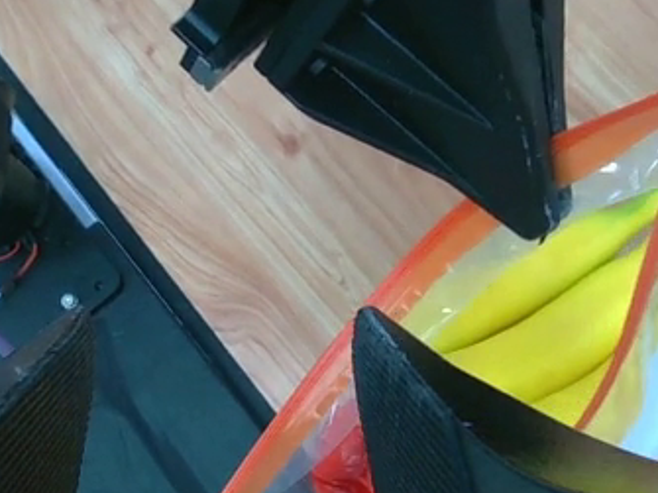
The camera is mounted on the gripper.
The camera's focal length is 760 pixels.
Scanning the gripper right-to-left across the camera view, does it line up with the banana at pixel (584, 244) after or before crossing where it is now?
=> before
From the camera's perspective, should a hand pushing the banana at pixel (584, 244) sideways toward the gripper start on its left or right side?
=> right
